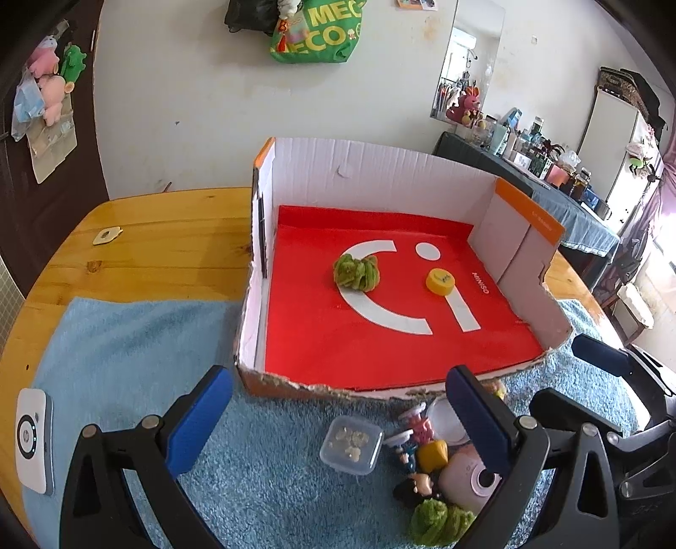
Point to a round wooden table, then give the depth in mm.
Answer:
(160, 249), 250 mm

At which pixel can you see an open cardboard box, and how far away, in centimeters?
(380, 178), 26.4 centimeters

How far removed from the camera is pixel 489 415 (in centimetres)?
7.0

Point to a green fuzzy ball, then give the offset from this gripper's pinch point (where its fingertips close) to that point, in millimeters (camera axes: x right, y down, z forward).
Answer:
(356, 272), offset (15, -52, 86)

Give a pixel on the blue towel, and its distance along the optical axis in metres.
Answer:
[140, 359], 0.153 metres

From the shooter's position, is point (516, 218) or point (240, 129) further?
point (240, 129)

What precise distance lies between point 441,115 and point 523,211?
116.9cm

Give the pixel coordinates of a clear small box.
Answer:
(351, 444)

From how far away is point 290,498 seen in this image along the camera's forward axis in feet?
0.373

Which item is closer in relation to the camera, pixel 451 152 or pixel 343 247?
pixel 343 247

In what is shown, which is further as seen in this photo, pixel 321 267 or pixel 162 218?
pixel 162 218

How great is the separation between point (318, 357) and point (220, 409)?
9.4 centimetres

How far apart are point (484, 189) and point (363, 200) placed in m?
0.159

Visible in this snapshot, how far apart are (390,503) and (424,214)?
300mm

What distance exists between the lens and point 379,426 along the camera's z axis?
153 mm

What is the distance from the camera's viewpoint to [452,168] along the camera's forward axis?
25.8cm

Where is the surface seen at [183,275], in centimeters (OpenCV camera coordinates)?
(-15.6, -1.7, 22.7)

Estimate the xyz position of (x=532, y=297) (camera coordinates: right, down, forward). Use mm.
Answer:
(208, 5, 221)

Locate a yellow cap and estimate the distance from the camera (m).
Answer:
(439, 280), 0.244 m

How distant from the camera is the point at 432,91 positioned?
905 millimetres

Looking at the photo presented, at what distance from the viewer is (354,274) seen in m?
0.217

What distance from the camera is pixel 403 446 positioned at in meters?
0.135

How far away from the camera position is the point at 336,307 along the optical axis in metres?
0.216
